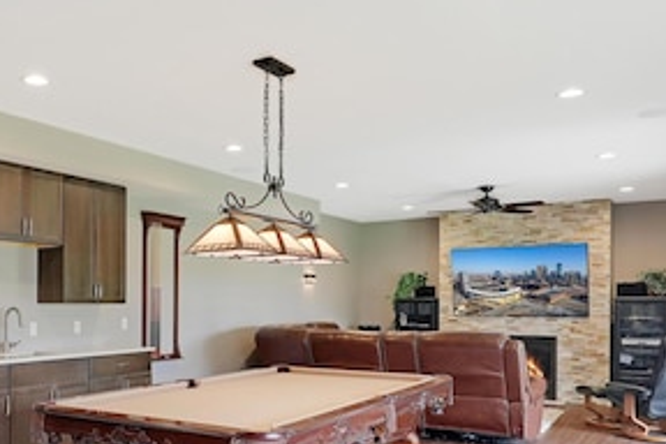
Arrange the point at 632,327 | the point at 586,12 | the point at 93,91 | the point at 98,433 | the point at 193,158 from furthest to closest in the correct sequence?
the point at 632,327 → the point at 193,158 → the point at 93,91 → the point at 586,12 → the point at 98,433

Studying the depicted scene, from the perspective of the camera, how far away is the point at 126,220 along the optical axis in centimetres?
626

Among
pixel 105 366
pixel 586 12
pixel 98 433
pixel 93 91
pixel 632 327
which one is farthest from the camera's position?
pixel 632 327

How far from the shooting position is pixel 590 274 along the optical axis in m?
10.2

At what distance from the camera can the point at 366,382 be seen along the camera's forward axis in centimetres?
475

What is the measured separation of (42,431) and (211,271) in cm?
466

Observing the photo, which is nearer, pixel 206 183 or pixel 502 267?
pixel 206 183

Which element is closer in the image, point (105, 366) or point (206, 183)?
point (105, 366)

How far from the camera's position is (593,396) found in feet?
26.0

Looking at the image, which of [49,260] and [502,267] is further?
[502,267]

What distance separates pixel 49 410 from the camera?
10.5ft

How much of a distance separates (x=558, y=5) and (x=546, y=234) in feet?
23.7

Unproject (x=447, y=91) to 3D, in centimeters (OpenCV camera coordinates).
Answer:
(68, -80, 488)

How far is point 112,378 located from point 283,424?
9.74ft

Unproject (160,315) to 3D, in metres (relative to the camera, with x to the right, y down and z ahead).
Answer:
(-1.74, 0.94, 6.93)

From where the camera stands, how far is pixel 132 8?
330 cm

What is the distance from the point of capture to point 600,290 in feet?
33.2

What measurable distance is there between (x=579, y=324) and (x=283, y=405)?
7.41 metres

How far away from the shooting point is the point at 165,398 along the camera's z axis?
371cm

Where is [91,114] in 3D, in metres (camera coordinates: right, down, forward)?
(-1.72, -0.76, 4.96)

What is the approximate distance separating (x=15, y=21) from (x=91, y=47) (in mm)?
458

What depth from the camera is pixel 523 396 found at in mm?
6544

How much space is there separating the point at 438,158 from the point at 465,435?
2.63 m
